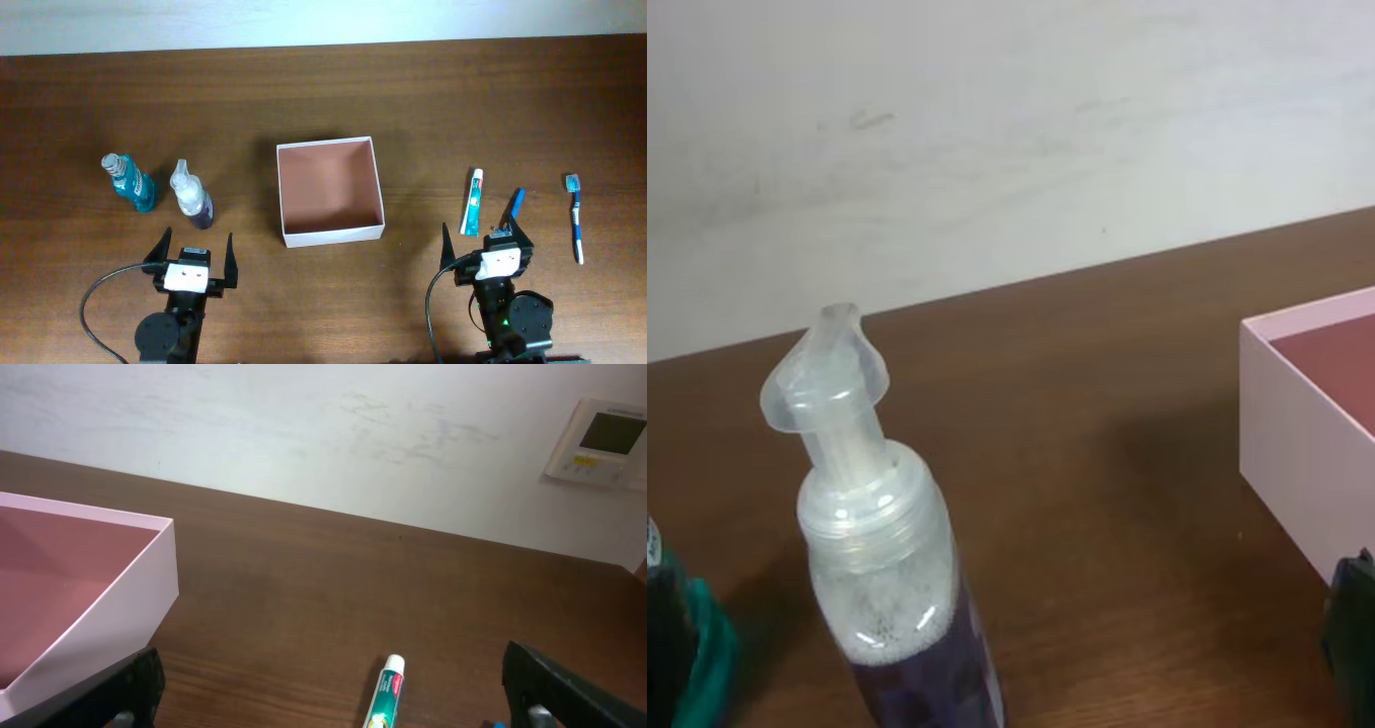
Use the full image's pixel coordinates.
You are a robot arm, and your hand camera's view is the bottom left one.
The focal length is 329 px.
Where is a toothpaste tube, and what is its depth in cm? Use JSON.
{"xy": [384, 692], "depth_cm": 26.9}
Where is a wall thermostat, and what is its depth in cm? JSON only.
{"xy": [598, 442], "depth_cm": 52.7}
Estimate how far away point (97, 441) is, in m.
0.610
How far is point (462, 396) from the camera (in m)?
0.523
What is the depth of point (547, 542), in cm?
62.6
